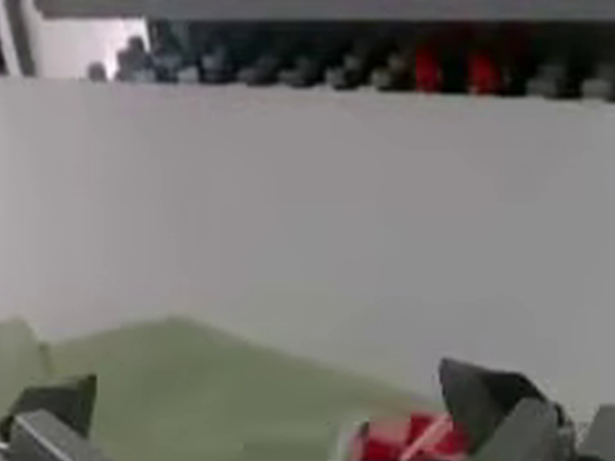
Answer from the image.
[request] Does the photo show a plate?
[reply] No
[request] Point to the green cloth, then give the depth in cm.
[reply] (194, 386), 36.1 cm
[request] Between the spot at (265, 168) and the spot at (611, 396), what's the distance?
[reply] 26.0 cm
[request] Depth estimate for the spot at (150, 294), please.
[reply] 42.8 cm
